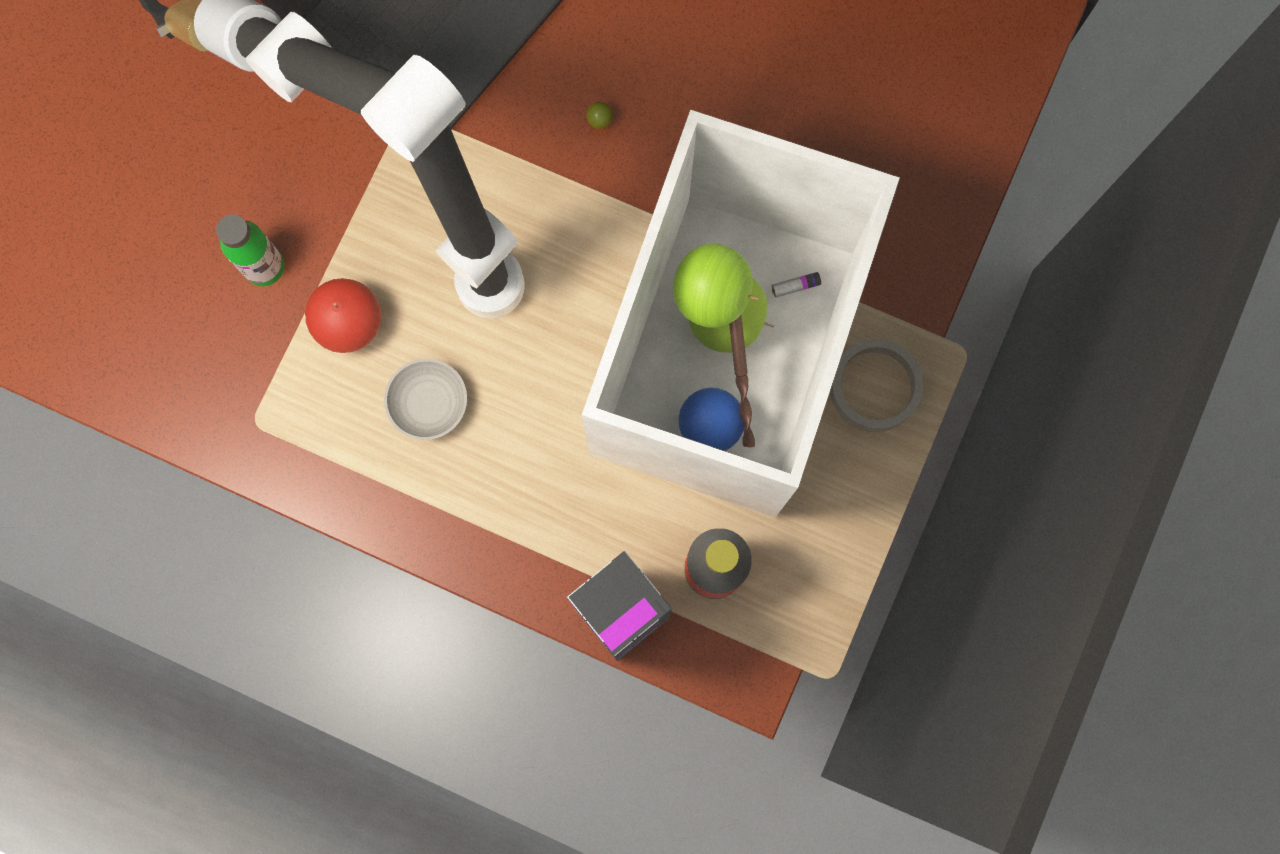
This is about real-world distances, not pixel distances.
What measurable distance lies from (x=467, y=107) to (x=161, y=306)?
0.38 meters

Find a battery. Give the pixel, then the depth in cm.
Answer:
(796, 284), 155.7 cm

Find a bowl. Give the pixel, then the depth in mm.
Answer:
(425,399), 1548 mm

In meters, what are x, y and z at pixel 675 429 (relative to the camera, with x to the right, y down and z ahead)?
(0.036, 0.003, 1.544)

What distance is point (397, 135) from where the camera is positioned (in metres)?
1.11

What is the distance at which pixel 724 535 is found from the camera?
141.7 cm

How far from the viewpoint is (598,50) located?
5.325 feet

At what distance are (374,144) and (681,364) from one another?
405 millimetres

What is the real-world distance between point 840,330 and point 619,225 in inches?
13.43

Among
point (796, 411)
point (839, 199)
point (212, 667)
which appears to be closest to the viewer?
point (839, 199)

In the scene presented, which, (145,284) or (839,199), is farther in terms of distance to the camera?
(145,284)

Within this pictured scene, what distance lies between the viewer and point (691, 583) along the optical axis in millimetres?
1477

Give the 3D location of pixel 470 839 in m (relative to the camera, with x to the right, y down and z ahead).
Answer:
(-0.217, 0.527, 1.922)

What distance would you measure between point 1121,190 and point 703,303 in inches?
33.24

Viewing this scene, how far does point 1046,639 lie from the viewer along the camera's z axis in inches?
52.74

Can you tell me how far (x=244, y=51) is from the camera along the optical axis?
1.37 meters

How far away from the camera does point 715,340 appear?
58.98 inches

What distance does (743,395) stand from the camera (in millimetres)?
1477

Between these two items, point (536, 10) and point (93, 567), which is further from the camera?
point (93, 567)
